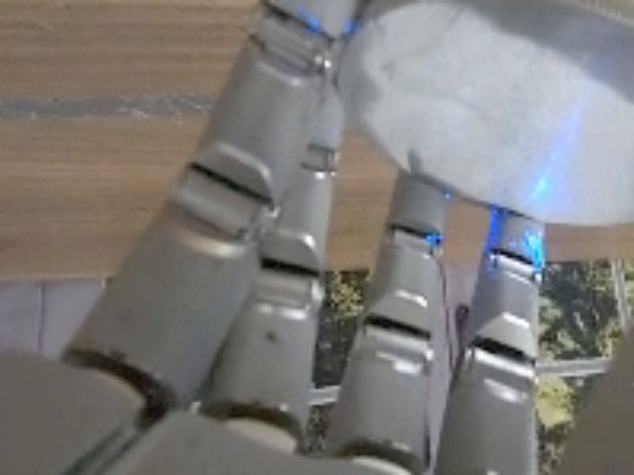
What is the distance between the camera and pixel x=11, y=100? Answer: Depth: 16.1 in.
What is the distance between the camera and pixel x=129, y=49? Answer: Depth: 14.3 in.
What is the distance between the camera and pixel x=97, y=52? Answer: Depth: 14.5 in.
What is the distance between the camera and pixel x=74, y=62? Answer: Depth: 14.8 in.
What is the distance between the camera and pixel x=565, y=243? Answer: Depth: 22.2 in.
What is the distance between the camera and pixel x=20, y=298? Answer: Depth: 26.3 in.
